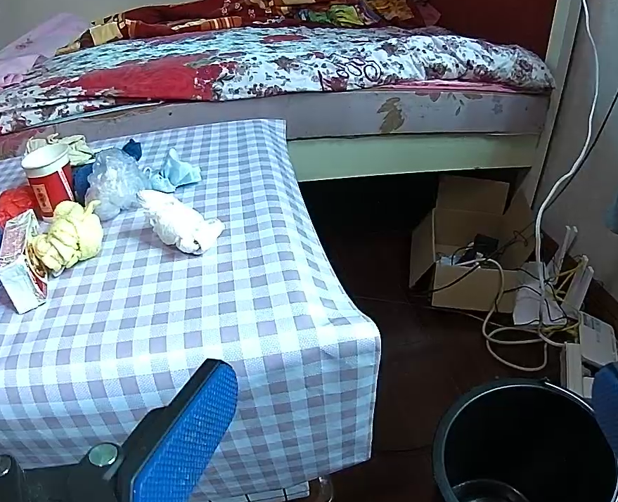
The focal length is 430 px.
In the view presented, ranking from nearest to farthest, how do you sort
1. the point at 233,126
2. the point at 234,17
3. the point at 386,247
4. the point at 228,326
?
the point at 228,326, the point at 233,126, the point at 386,247, the point at 234,17

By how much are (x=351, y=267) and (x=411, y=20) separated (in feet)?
3.16

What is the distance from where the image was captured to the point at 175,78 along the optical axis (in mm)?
772

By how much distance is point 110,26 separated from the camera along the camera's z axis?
133.6 centimetres

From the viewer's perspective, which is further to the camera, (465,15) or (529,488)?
(465,15)

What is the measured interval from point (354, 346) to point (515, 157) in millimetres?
885

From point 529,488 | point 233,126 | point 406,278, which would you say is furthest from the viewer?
point 406,278

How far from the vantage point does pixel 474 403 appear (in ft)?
1.61

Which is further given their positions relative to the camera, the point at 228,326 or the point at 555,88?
the point at 555,88

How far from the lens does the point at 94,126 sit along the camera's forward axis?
29.41 inches

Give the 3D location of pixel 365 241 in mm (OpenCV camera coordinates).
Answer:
(156, -26, 1196)

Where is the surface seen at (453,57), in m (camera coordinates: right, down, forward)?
(0.304, -0.431, 0.850)

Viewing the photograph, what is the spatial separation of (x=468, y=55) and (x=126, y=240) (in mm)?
804

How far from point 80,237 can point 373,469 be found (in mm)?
560

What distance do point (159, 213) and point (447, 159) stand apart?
751 mm

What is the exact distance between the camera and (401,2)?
1.40 meters

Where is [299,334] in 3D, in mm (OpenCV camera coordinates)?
(-9, 63, 325)

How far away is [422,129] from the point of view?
35.25 inches

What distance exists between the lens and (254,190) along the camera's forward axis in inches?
20.22

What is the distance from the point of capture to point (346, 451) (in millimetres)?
420

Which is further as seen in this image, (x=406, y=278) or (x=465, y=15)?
(x=465, y=15)

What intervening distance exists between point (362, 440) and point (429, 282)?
61.9cm

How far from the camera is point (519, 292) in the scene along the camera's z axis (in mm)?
913
